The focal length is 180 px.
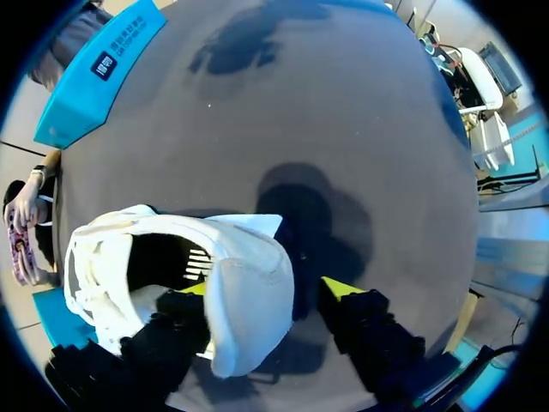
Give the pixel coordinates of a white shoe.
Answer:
[107, 258]

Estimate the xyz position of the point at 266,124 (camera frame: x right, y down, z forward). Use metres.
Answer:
(-0.007, -0.087, 0.170)

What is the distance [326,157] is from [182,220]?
137 mm

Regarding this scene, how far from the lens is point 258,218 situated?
0.154 m

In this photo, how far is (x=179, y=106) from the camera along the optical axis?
0.181m

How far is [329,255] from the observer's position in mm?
158

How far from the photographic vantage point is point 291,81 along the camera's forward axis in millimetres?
171

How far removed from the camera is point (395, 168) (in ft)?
0.516

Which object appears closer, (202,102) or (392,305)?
(392,305)

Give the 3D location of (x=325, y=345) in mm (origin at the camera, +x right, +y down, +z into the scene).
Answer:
(57, 148, 152)

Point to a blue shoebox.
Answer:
(90,72)

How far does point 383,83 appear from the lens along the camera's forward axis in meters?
0.163

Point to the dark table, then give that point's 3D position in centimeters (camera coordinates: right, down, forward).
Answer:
[360, 120], at (9.5, -9.7, 16.3)

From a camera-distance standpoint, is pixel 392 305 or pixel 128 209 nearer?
pixel 392 305

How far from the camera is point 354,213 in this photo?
0.159m

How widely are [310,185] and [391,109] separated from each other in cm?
14.9

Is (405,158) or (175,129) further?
(175,129)

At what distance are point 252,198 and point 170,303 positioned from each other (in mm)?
117

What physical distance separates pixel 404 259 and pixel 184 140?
27.5 cm

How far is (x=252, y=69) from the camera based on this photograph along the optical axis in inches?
6.94
